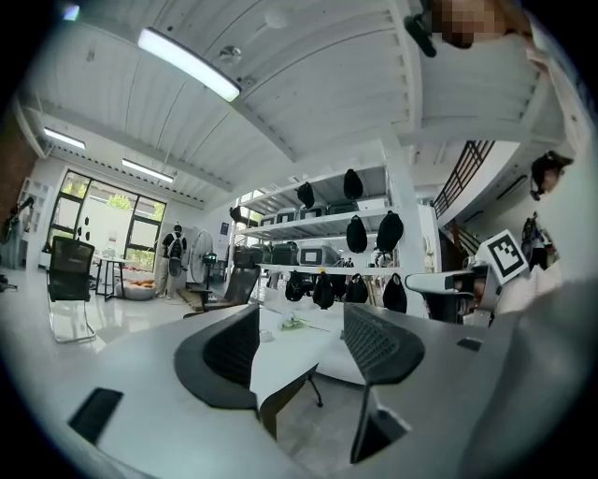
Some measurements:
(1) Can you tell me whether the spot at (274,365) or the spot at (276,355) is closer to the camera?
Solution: The nearer one is the spot at (274,365).
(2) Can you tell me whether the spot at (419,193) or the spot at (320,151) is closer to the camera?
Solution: The nearer one is the spot at (320,151).
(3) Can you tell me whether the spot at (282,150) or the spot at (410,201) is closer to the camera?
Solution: The nearer one is the spot at (410,201).
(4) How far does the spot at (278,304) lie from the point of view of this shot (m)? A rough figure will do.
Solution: Close to 1.3m.
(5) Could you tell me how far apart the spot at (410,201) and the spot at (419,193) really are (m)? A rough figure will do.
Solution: Close to 3.2m.
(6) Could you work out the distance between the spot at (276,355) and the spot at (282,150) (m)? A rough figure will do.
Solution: 2.4m or so.
